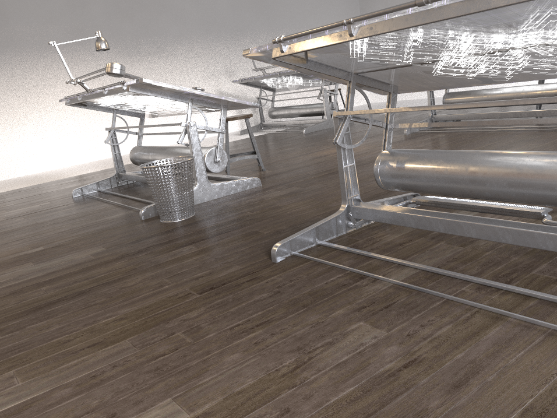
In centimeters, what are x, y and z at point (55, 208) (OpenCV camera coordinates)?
(-191, -1, 443)

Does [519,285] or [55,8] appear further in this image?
[55,8]

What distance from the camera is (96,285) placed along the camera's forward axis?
7.61 ft

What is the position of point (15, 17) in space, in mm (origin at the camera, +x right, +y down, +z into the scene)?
(-3777, -2742, 7280)

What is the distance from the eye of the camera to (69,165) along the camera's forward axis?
7952mm

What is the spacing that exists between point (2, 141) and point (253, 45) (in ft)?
15.3

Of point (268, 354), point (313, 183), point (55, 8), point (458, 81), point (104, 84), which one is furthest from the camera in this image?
point (104, 84)

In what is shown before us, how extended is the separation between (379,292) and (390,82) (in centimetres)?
112

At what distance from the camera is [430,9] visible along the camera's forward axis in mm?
1431

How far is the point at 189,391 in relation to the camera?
4.53 ft

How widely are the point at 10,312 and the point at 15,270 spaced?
2.18 ft

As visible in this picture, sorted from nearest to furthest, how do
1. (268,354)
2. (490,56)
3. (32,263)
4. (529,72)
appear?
(268,354) → (490,56) → (529,72) → (32,263)

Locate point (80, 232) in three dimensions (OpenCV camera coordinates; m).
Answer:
(-1.29, 0.15, 3.38)

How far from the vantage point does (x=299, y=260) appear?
2.21m

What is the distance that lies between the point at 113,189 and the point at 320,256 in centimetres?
325

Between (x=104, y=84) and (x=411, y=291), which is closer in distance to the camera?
(x=411, y=291)

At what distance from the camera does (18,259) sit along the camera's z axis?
2.95 metres

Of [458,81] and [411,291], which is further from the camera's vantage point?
[458,81]

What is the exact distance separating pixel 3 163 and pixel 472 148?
642 centimetres

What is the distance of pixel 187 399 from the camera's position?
1.35 meters

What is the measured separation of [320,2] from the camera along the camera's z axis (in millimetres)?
10489

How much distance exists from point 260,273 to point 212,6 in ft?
26.3

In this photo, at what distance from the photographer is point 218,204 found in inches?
140
